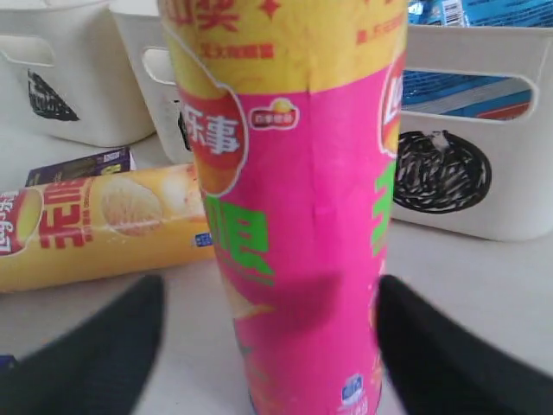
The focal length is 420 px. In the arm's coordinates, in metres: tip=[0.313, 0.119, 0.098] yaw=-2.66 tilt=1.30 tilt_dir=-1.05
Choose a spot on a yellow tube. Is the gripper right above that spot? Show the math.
Yellow tube: pixel (96, 228)
Going straight down, the gripper lands: below the picture
Offset right in the picture ≈ -0.116 m
Offset up in the picture ≈ 0.119 m
Picture right, in the arm's axes = (cos(yaw), sin(yaw)) = (cos(-2.66), sin(-2.66)) = (-0.886, -0.463)
Picture up, in the arm's axes = (-sin(yaw), cos(yaw)) = (0.463, -0.886)
Move = offset right × picture right + offset up × picture up = -0.116 × (-0.886, -0.463) + 0.119 × (0.463, -0.886) = (0.158, -0.052) m
Goal = tip + move = (0.313, 0.119) + (0.158, -0.052) = (0.471, 0.067) m
Distance to move = √(0.158² + (-0.052)²) = 0.166 m
Lined up (within 0.02 m)? 0.166 ≥ 0.02, so no
